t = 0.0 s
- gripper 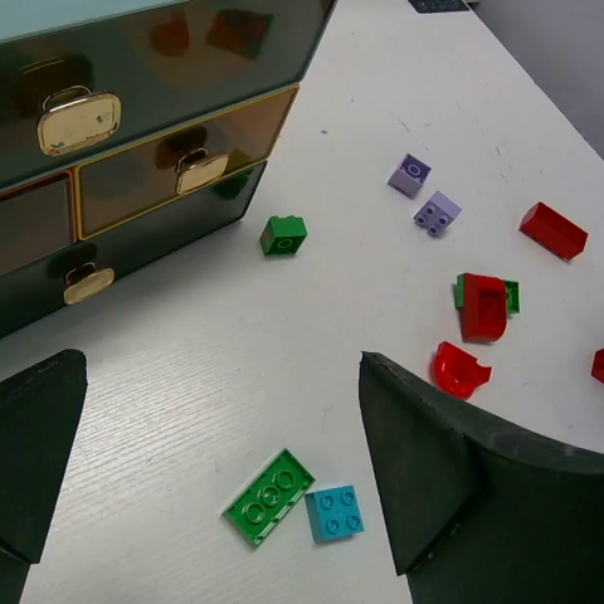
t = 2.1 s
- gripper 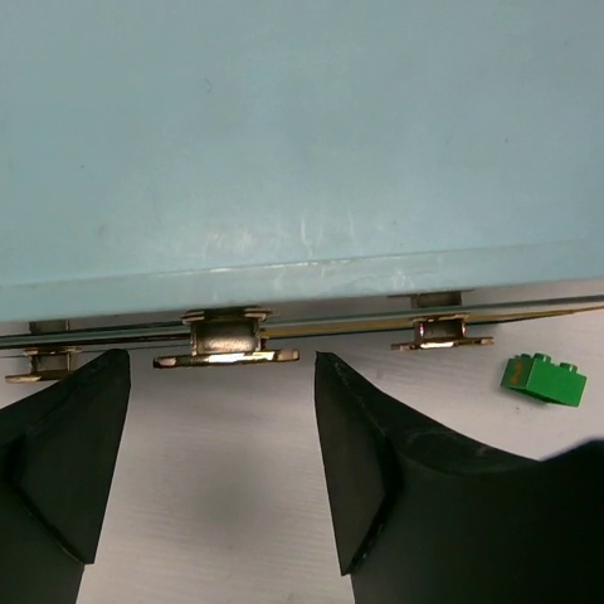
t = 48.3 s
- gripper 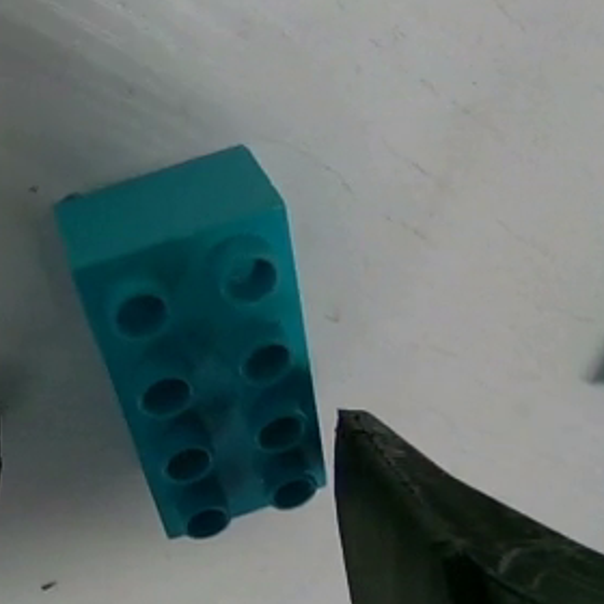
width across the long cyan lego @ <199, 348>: 3 cm.
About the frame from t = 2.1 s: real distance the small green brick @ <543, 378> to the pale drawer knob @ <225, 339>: 24 cm.
